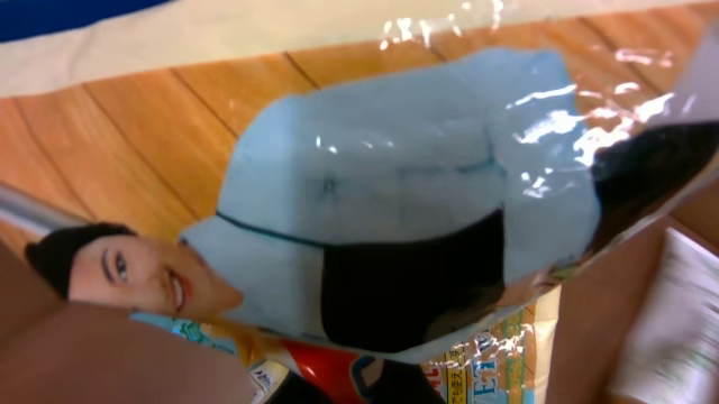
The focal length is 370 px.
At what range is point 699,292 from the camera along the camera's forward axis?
12.82 inches

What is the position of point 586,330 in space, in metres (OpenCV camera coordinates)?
(0.202, 0.114, 0.317)

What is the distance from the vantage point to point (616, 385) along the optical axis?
0.293 metres

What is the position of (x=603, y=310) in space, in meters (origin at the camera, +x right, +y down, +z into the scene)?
(0.223, 0.099, 0.325)

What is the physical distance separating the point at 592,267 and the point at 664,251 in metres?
0.076

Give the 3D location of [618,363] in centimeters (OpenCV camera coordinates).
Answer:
(22.0, 13.7, 30.2)

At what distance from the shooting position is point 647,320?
0.317 meters

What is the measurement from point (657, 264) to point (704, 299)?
42mm

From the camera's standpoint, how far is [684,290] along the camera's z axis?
32.8 centimetres

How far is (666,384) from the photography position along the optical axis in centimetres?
28.5

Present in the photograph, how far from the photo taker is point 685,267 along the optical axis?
1.116 feet

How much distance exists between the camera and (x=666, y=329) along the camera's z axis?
310 mm

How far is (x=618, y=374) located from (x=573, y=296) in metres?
0.067

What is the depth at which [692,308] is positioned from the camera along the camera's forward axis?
0.318 metres

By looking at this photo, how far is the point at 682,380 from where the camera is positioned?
0.286 meters
